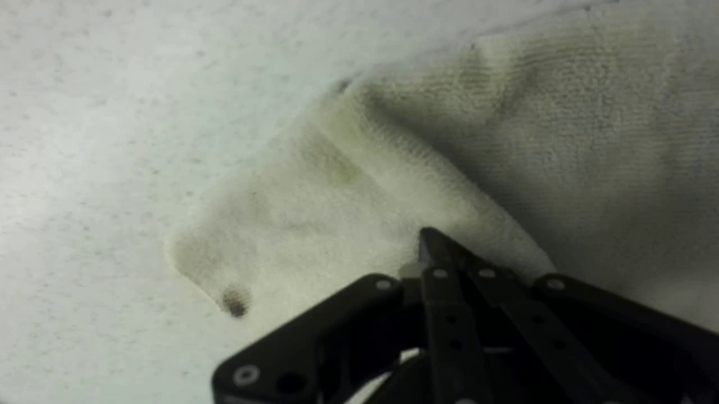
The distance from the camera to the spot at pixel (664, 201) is 15.1 centimetres.
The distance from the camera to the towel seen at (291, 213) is 17.7 centimetres.
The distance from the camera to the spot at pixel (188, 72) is 16.0 centimetres.
